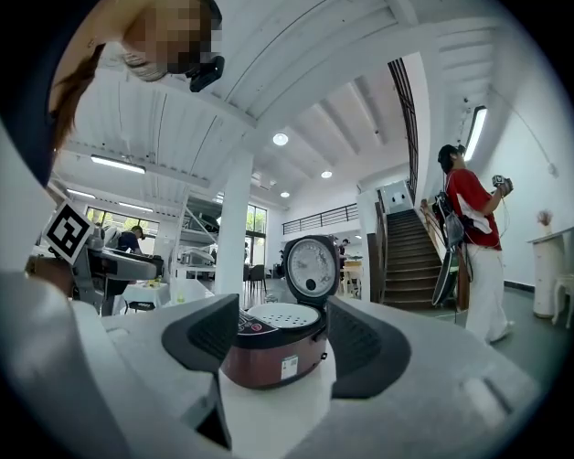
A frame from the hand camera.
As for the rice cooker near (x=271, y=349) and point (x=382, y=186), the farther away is point (x=382, y=186).
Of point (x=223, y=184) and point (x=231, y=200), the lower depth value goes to point (x=231, y=200).
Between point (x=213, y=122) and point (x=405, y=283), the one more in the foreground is point (x=213, y=122).
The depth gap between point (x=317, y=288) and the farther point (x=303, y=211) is 7.30 m.
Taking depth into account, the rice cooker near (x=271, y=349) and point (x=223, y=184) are 2.90 m apart.
